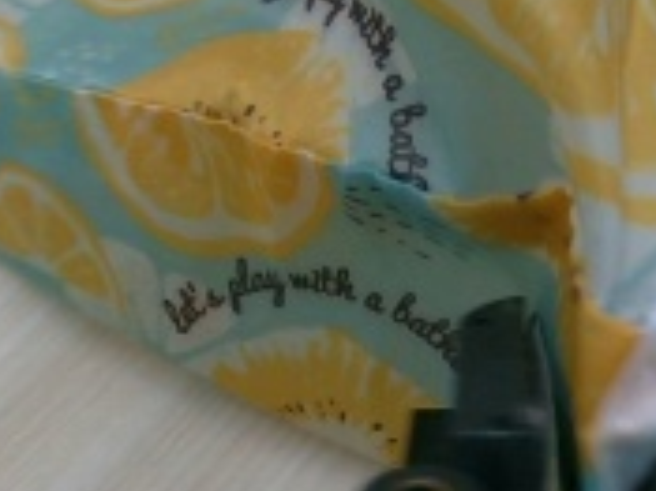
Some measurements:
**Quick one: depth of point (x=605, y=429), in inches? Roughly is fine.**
3

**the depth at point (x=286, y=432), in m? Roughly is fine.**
0.14

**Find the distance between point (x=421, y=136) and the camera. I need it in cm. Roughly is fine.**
11

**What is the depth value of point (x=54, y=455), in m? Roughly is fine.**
0.15

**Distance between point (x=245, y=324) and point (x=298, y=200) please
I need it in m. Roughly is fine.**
0.02

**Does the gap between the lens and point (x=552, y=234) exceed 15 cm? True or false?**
false

